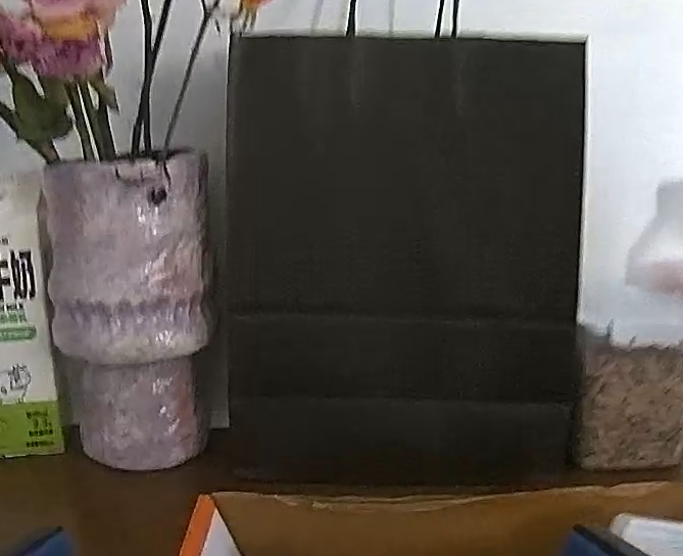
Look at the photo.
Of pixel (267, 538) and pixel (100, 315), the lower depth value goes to pixel (267, 538).
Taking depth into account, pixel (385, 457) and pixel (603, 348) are 7.2 in apart.
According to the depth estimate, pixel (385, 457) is 22.0 in from the camera.
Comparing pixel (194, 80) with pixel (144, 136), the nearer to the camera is pixel (144, 136).
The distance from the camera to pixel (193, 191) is 21.5 in.
